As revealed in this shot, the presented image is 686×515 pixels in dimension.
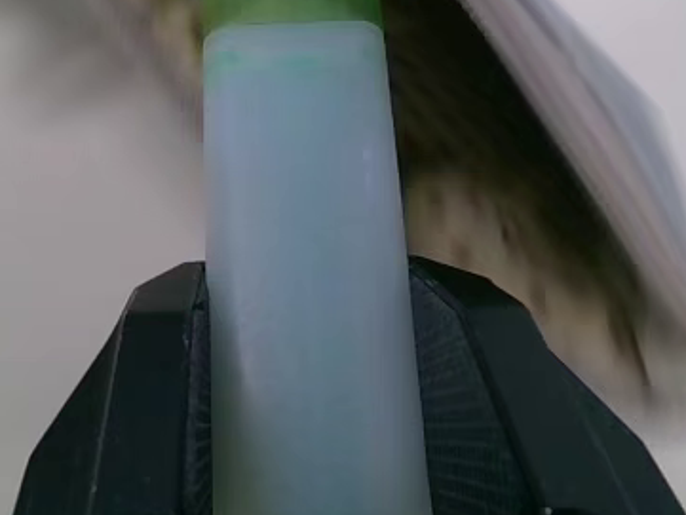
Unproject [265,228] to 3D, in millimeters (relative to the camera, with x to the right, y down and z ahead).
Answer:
(-9, -3, 87)

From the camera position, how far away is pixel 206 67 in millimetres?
94

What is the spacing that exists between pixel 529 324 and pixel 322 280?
0.074 feet

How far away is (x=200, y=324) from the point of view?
0.08 m

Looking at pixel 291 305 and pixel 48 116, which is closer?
pixel 291 305

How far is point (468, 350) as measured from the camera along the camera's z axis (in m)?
0.07

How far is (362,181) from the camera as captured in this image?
0.294 feet

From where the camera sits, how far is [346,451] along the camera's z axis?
81 mm

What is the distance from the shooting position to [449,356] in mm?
78

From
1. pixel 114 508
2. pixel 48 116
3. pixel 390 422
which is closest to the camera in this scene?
pixel 114 508

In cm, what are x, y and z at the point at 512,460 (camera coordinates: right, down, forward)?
(1.4, 1.6, 6.4)

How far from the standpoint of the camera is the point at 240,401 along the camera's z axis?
0.08 m

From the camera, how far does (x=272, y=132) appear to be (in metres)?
0.09

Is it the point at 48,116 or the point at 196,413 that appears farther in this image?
the point at 48,116

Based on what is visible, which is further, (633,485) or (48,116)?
(48,116)

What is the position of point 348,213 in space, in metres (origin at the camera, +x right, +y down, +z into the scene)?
(0.001, -0.005, 0.088)

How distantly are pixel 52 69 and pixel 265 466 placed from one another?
4.65 inches

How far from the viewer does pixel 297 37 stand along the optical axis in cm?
9.2

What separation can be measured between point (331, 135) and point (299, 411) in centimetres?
3.3

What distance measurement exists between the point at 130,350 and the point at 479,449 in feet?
0.11

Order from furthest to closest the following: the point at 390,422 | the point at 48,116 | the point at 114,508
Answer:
the point at 48,116 → the point at 390,422 → the point at 114,508

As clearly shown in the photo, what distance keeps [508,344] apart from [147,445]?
1.36 inches
